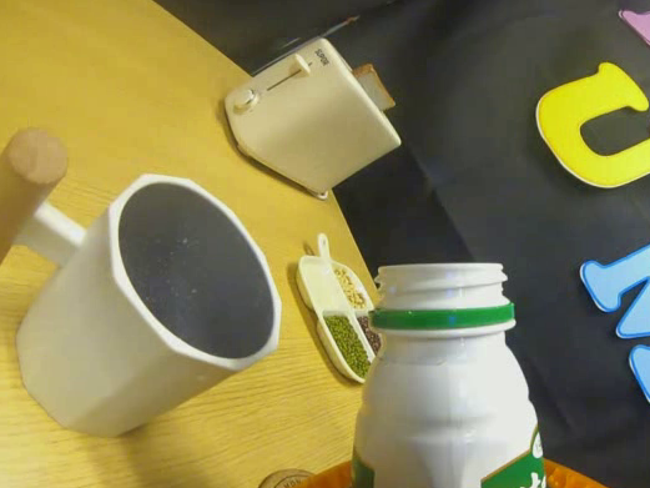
So is the cream toaster seen at <310, 115> further from the camera than 9 inches, would you say? (yes/no)
yes
I'd like the distance from the camera to point <342, 209>.
33.7 inches
If I'm looking through this camera, how far away is the white plastic bottle seen at <447, 461>?
3.1 inches
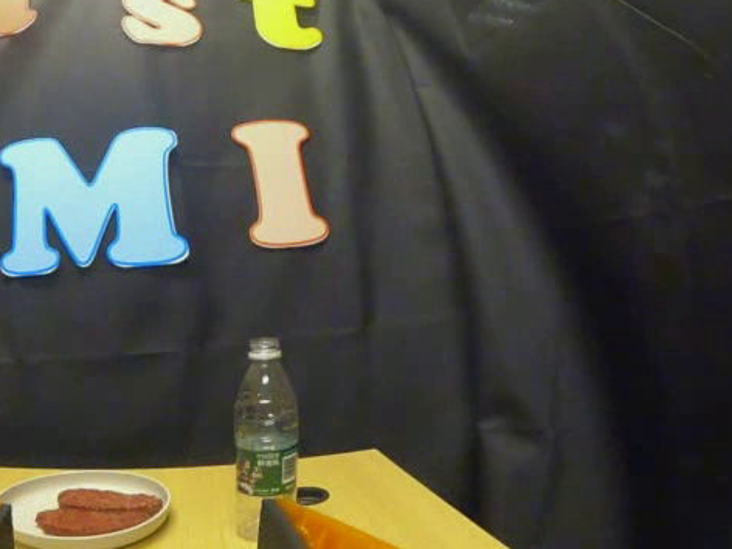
So is point <124, 217> further from the camera than 20 inches, would you say? (yes/no)
yes
I'd like the distance from the camera to point <199, 320>.
33.3 inches
If I'm looking through this camera, how far away is point <149, 34>?
35.5 inches
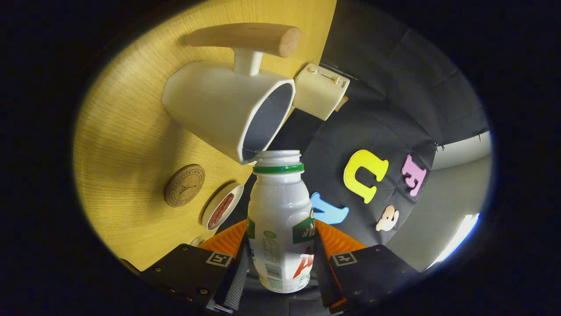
So is the white cup seen at <219, 107> further from the camera than 3.1 inches, would you say? (yes/no)
no
I'd like the distance from the camera to point <356, 70>.
27.7 inches
If I'm looking through this camera, how far away is point <272, 232>?
3.6 inches
